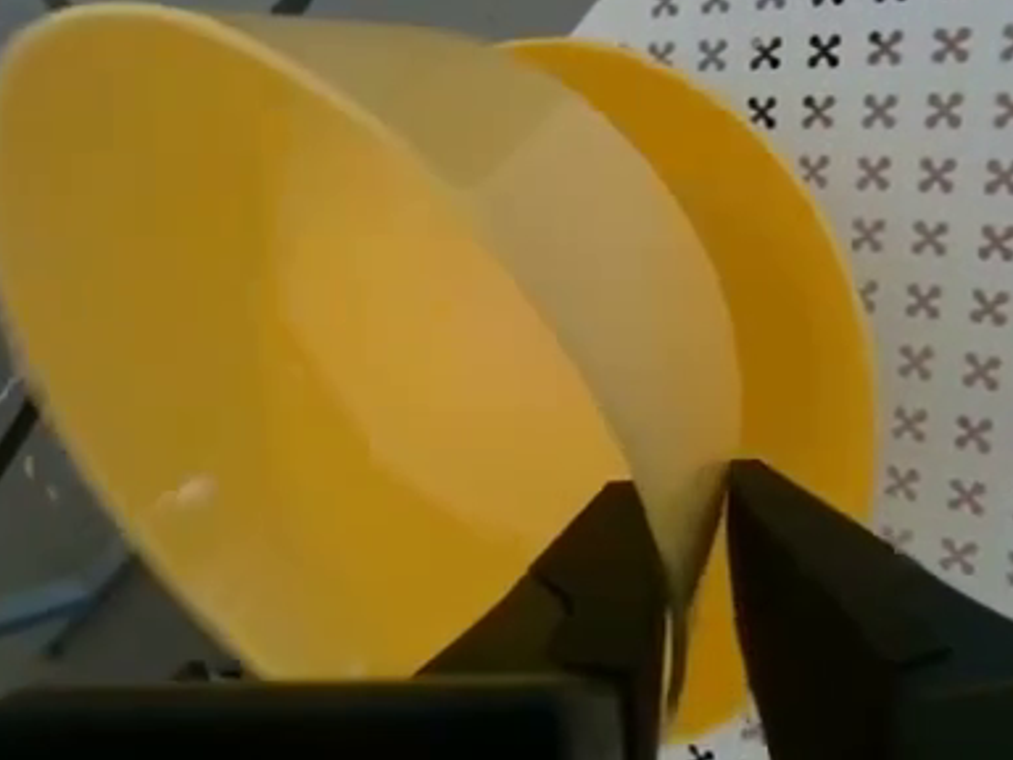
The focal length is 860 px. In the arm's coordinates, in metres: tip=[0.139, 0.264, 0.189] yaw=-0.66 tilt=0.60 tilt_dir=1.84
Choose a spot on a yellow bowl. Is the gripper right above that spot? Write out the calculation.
Yellow bowl: pixel (349, 267)
Going straight down, the gripper lands at: (815, 439)
Gap right in the picture ≈ -0.071 m
Gap up in the picture ≈ 0.032 m
Picture right, in the arm's axes = (cos(yaw), sin(yaw)) = (cos(-0.66), sin(-0.66)) = (0.790, -0.613)
Picture up, in the arm's axes = (-sin(yaw), cos(yaw)) = (0.613, 0.790)
Move = gap right * picture right + gap up * picture up = -0.071 * (0.790, -0.613) + 0.032 * (0.613, 0.790) = (-0.036, 0.069) m
New position = tip + move = (0.139, 0.264) + (-0.036, 0.069) = (0.103, 0.333) m
Length of the move = sqrt((-0.036)^2 + 0.069^2) = 0.078 m
Lined up (within 0.02 m)? 0.078 >= 0.02, so no
